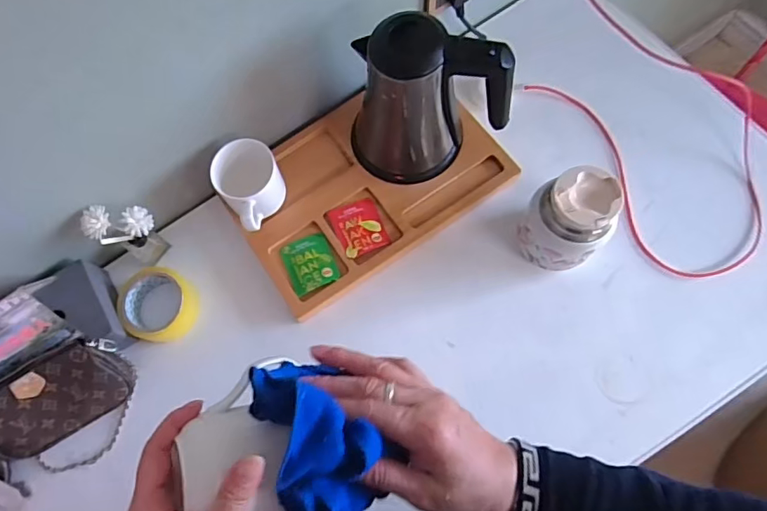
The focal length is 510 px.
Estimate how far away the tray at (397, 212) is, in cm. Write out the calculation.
Opposite edges: (255, 256), (472, 113)
Real size ≈ 35.8 cm
Apparent size = √((472 - 255)² + (256 - 113)²) = 260 px
Depth = focal length · real size / apparent size = 510 · 35.8 / 260 = 70.2 cm
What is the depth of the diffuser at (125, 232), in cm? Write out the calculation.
Opposite edges: (84, 208), (169, 248)
Real size ≈ 12.3 cm
Apparent size = √((169 - 84)² + (248 - 208)²) = 94 px
Depth = focal length · real size / apparent size = 510 · 12.3 / 94 = 66.7 cm
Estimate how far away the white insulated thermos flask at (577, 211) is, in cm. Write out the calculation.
Opposite edges: (519, 225), (617, 225)
Real size ≈ 11.6 cm
Apparent size = 617 - 519 = 98 px
Depth = focal length · real size / apparent size = 510 · 11.6 / 98 = 60.4 cm
